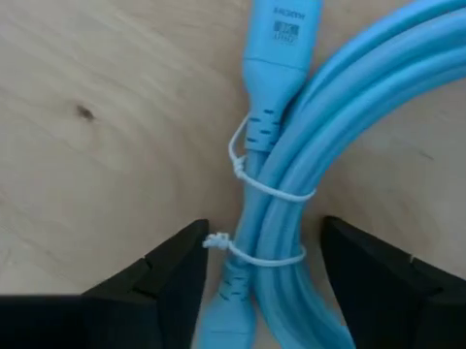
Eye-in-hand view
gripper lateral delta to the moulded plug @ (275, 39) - Right by 0.1 cm.
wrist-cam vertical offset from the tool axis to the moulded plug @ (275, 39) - Up by 6.1 cm.
